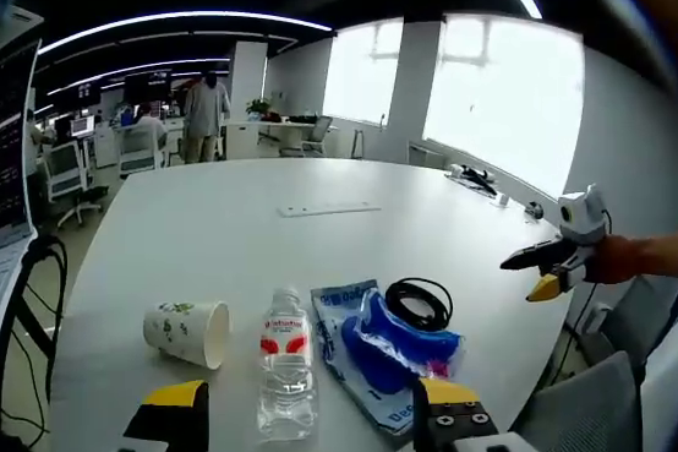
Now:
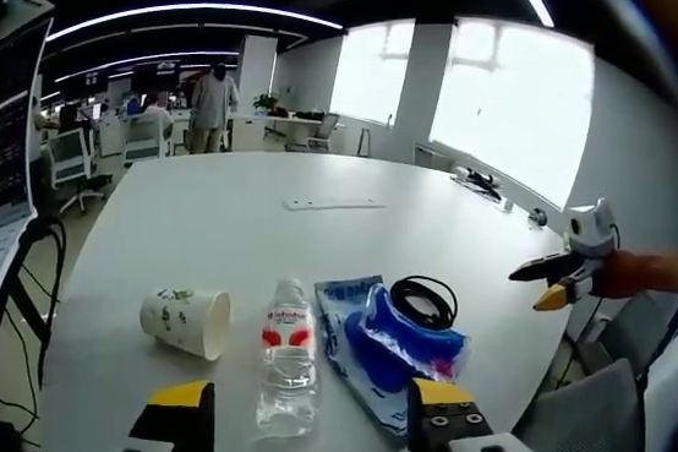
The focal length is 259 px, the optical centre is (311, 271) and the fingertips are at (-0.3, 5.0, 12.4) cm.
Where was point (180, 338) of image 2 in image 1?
[182, 349]
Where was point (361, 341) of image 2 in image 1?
[357, 345]
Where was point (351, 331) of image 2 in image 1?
[347, 335]
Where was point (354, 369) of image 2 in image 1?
[351, 372]
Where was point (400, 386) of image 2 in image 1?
[398, 387]
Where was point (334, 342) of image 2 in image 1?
[331, 347]
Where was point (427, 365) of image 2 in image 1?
[423, 366]
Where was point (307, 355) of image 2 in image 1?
[304, 362]
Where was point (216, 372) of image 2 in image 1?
[217, 381]
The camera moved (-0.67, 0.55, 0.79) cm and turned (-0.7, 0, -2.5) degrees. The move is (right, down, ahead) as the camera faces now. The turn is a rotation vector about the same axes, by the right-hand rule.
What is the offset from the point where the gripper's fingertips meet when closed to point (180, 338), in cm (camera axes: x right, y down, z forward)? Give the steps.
In image 1: (182, 349)
Lens distortion: too large to triangulate
Depth by eye ≈ 20.8 cm
Right of the camera ≈ -12.0 cm
Down from the camera ≈ 6.1 cm
Offset = (right, down, depth) - fingertips = (-12.0, 6.1, 20.8) - (-0.3, 5.0, 12.4) = (-11.7, 1.1, 8.4) cm
Between the fingers? no
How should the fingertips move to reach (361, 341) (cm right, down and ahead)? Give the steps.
In image 1: (357, 345)
Lens distortion: small
Without the rotation = (357, 345) rotated by (0.7, 0, 2.5) degrees = (354, 344)
Disparity in x = 354 - 361 = -7 px, too small to triangulate
Depth by eye ≈ 26.7 cm
Right of the camera ≈ 5.3 cm
Down from the camera ≈ 7.4 cm
Offset = (right, down, depth) - fingertips = (5.3, 7.4, 26.7) - (-0.3, 5.0, 12.4) = (5.6, 2.4, 14.3) cm
Between the fingers? no
